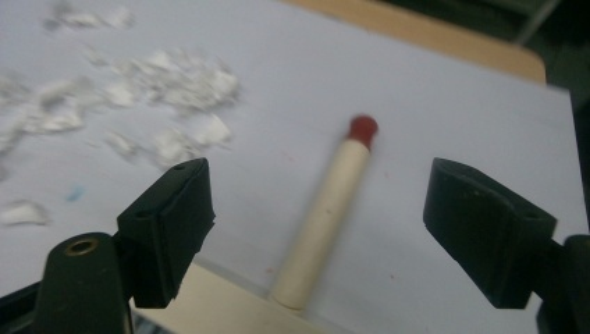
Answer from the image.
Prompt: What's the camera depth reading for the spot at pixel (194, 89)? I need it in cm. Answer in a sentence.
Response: I'd say 24.6 centimeters.

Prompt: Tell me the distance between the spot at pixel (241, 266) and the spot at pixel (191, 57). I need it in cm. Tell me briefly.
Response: Just about 18.8 centimeters.

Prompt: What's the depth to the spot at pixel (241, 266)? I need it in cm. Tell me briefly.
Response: 17.8 centimeters from the camera.

